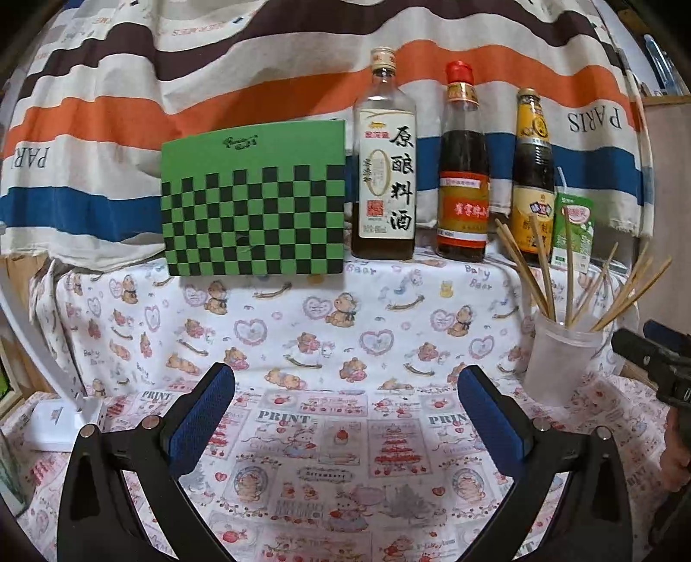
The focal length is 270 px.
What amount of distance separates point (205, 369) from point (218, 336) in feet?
0.179

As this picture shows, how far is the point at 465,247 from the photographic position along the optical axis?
274 millimetres

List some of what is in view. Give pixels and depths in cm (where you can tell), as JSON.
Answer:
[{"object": "tablecloth", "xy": [302, 311], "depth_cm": 25.8}, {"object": "cup", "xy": [562, 363], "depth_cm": 20.6}, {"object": "white power strip", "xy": [65, 419]}]

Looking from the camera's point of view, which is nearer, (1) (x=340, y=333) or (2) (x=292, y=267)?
(2) (x=292, y=267)

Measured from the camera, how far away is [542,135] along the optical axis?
220mm

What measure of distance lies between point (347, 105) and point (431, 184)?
0.525 feet

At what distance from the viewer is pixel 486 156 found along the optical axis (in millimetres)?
252

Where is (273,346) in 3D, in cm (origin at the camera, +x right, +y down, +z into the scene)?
(-7.4, 6.1, 26.8)

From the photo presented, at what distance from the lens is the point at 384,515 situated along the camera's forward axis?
0.136 meters

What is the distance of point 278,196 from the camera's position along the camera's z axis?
0.202 m

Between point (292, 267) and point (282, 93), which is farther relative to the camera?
point (282, 93)

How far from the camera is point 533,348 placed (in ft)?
0.851

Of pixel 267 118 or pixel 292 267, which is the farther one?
pixel 267 118

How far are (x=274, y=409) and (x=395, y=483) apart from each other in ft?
0.479

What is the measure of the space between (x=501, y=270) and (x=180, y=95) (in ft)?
1.432

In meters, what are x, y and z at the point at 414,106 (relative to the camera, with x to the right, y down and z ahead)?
(0.077, -0.198, 0.232)

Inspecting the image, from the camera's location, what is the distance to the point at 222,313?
255 millimetres

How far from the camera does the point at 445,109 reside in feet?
0.808
